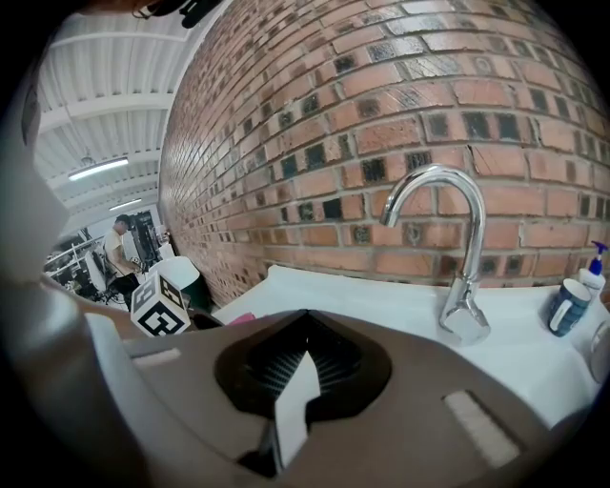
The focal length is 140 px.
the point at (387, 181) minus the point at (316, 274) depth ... -0.167 metres
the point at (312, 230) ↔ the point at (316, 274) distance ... 0.126 metres
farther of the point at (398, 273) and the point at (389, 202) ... the point at (398, 273)
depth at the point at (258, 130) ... 0.348 metres
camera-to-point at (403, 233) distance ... 0.243 metres
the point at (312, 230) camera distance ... 0.365 metres
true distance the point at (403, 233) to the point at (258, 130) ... 0.462 metres
